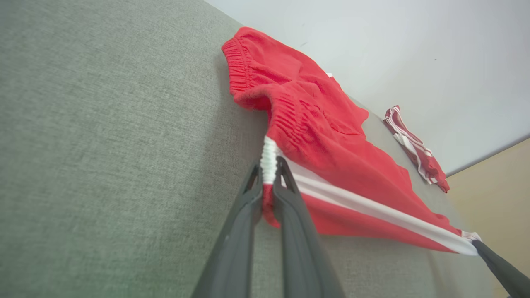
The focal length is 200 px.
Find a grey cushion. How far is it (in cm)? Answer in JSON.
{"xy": [131, 142], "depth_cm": 11.6}
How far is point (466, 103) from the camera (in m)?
0.783
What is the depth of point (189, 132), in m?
0.142
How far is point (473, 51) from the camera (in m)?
0.607
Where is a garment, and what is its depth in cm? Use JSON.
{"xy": [420, 154], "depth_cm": 43.3}
